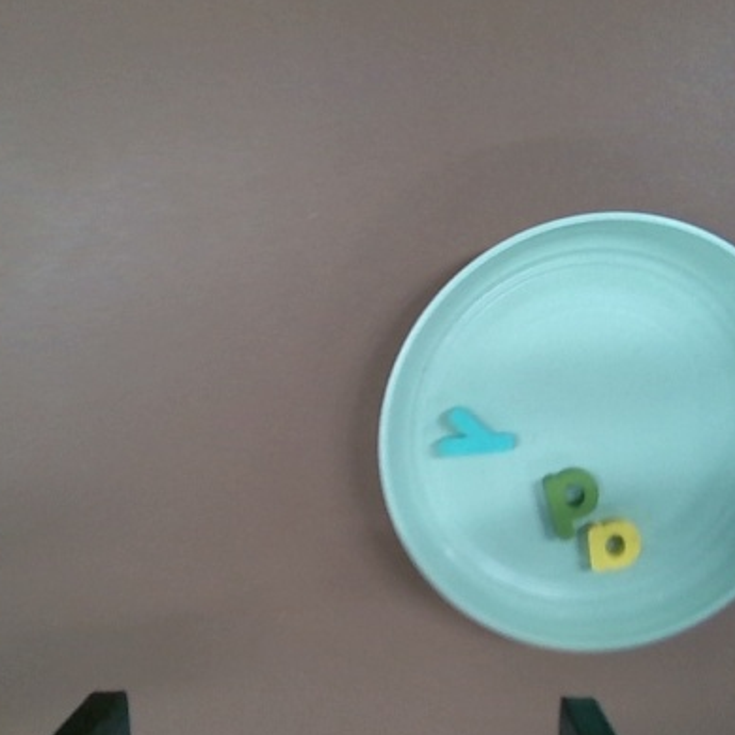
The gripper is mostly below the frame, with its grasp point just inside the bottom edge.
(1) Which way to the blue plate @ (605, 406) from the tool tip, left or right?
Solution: Right.
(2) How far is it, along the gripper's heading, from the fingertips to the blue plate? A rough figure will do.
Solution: Close to 185mm.
